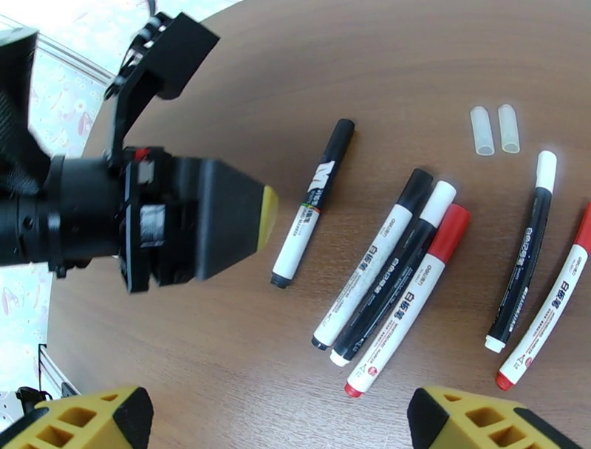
Input: To centre the red plastic cap at (503, 382) in the frame, would a left or right pan of the camera help?
Output: right
Input: Which image direction, right or left, takes a centred tool away from the stubby black plastic cap at (417, 189)?
Output: left
Input: Relative to the red plastic cap at (503, 382), is the camera's pointing error a rightward one?
Output: no
